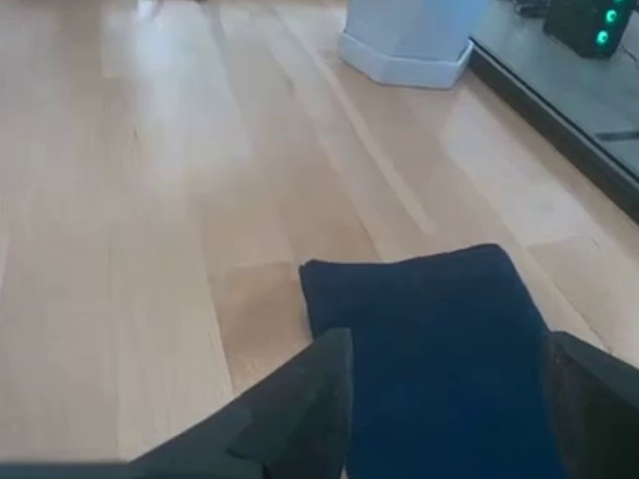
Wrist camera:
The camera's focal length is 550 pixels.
fingertip plane to the black rectangle at (436, 399): 10.3 cm
wrist-cam vertical offset from the gripper's centerline to the black rectangle at (436, 399): down 7.4 cm
